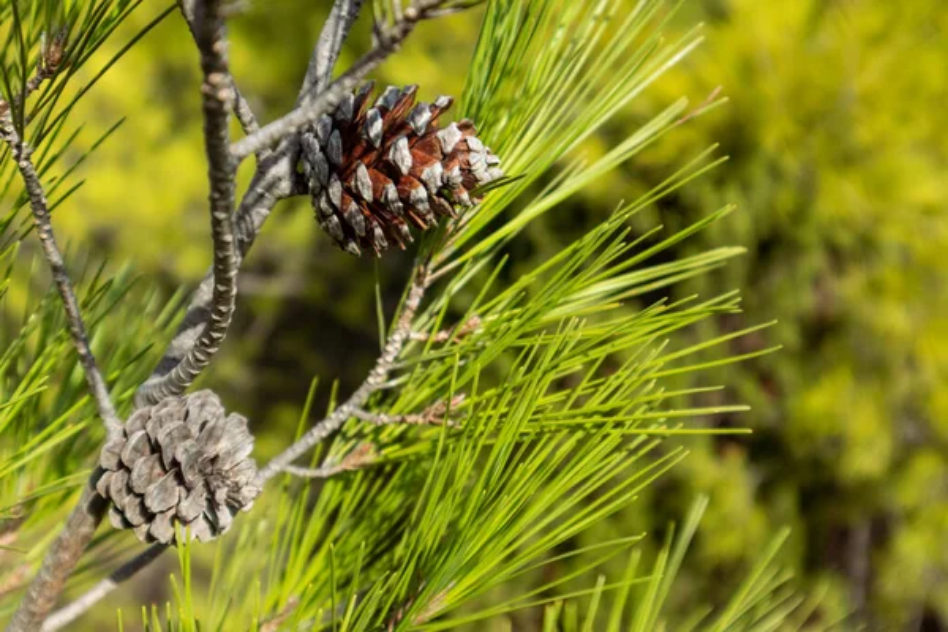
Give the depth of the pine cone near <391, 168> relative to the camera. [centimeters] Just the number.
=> 52.7
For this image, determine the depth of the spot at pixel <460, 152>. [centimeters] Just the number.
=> 52.2
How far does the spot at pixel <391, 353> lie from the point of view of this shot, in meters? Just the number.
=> 0.597
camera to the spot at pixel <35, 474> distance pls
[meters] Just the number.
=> 0.728
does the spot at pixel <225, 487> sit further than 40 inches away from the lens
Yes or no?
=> No
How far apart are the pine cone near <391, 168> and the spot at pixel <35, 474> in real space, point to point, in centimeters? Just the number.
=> 31.5
